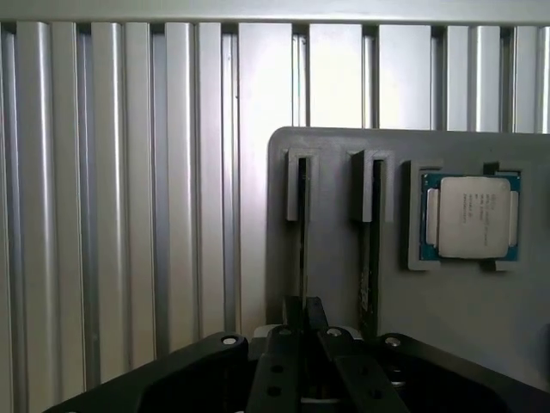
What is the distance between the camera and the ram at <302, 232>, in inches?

7.0 in

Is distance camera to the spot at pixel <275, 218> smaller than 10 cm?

no

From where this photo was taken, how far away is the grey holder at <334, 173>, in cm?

18.3 cm

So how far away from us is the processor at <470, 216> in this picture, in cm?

17.1 cm

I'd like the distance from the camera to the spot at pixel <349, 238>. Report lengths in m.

0.184 m

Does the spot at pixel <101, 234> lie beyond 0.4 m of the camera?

no

